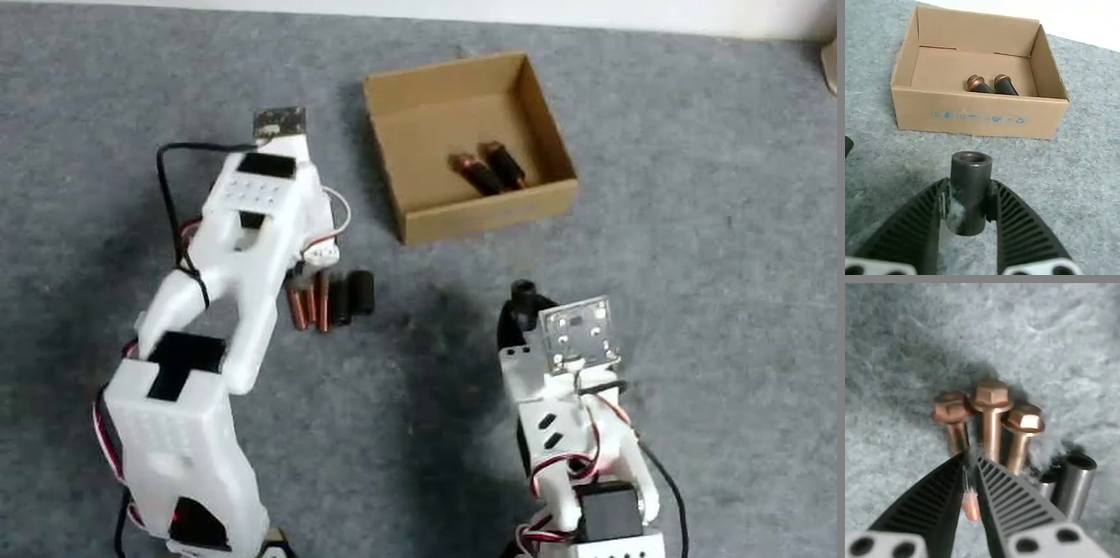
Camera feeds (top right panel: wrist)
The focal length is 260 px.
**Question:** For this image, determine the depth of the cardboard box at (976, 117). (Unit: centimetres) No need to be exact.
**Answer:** 23 cm, roughly.

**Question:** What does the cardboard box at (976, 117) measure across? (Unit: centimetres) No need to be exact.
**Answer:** Looks like 15 cm.

